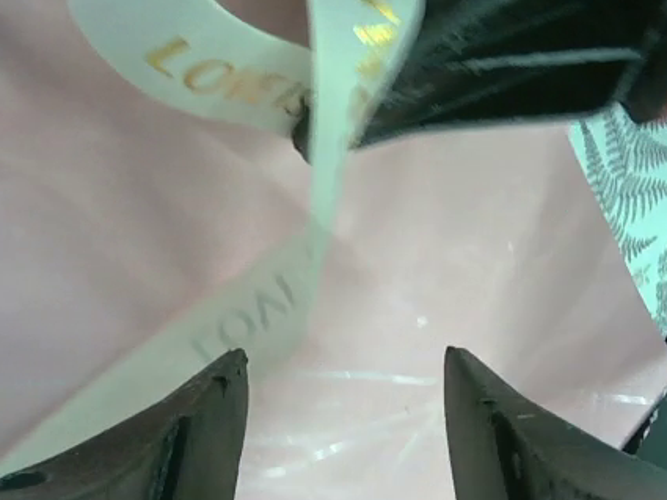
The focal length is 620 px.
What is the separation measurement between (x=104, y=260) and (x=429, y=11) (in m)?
0.094

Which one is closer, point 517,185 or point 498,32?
point 498,32

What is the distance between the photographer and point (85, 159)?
0.478ft

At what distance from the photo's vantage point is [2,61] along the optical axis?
139 millimetres

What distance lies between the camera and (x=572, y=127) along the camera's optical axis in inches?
11.30

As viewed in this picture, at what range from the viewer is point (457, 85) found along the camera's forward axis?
14.7 centimetres

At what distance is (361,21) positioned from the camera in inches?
4.49

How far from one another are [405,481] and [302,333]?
0.198 feet

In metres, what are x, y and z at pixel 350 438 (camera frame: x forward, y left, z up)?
(0.181, -0.005, -0.056)

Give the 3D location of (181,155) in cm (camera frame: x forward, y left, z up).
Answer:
(15.7, 3.8, 2.4)

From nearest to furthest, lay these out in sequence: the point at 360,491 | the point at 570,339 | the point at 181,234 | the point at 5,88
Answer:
1. the point at 5,88
2. the point at 181,234
3. the point at 360,491
4. the point at 570,339

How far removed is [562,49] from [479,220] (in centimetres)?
6.7

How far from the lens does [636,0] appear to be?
5.20 inches

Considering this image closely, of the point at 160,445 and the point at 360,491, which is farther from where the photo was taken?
the point at 360,491

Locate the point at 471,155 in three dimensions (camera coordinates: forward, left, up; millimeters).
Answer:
(190, -43, 29)

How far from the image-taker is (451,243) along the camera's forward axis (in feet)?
0.625

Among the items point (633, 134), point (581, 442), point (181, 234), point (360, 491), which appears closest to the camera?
point (581, 442)

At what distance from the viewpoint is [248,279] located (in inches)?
6.60

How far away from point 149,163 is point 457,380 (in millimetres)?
90

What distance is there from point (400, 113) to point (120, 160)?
6.8 centimetres

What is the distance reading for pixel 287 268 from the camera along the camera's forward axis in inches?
6.73

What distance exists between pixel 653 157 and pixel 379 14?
0.272 meters
